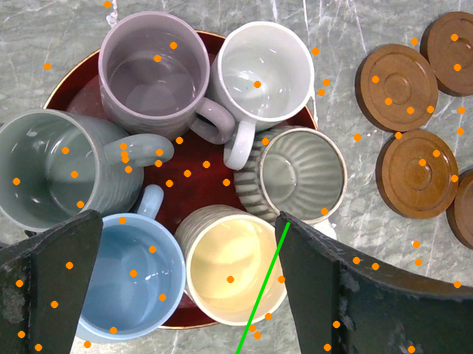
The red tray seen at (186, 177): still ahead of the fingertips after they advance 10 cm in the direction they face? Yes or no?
yes
